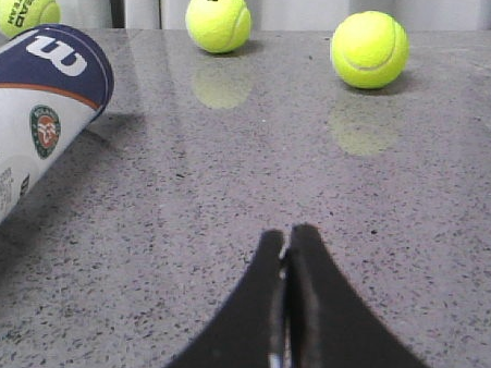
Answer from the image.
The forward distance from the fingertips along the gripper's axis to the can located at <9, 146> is 0.148 meters.
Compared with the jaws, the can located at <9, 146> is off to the left.
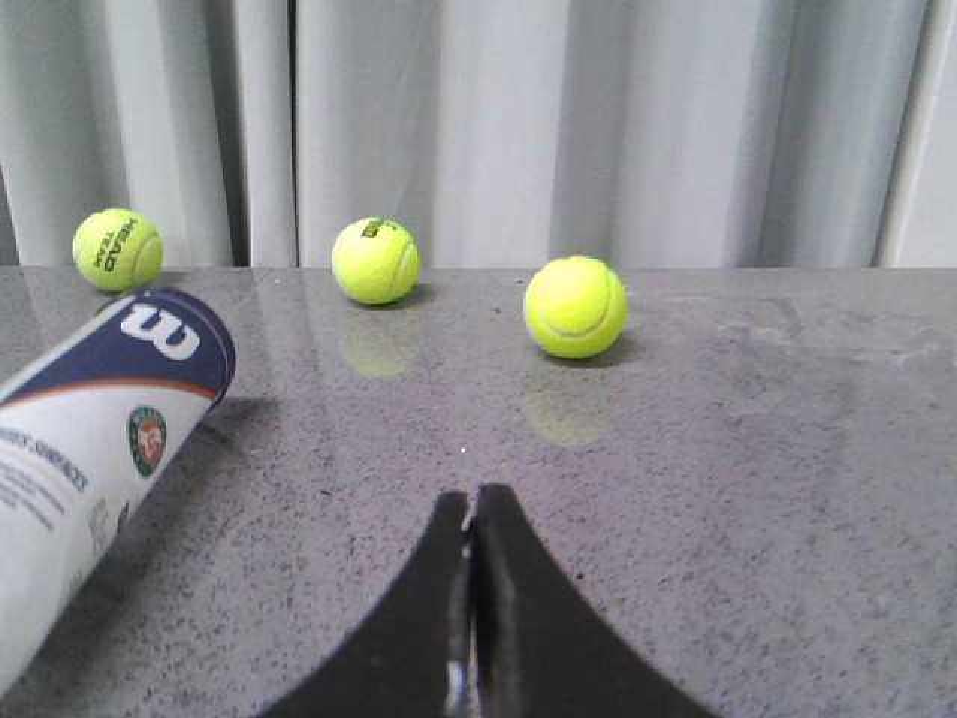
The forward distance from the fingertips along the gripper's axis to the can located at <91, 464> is 0.146 meters.
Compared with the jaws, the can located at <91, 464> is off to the left.
